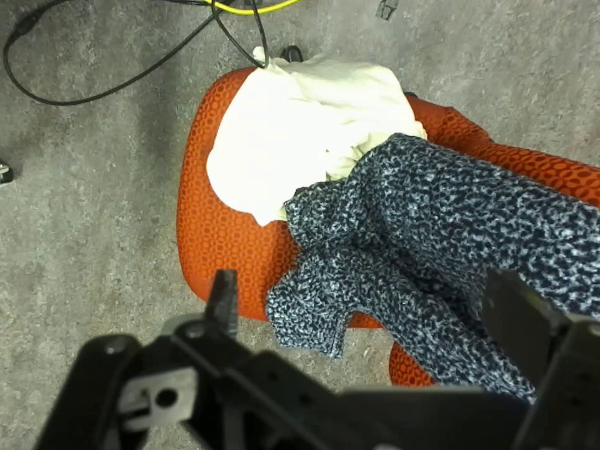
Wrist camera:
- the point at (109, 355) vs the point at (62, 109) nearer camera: The point at (109, 355).
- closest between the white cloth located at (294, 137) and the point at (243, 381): The point at (243, 381).
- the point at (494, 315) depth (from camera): 15.3 cm.
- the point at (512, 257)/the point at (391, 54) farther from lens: The point at (391, 54).
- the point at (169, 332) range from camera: 11.5 cm.
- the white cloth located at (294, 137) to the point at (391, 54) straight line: 63.2 cm.
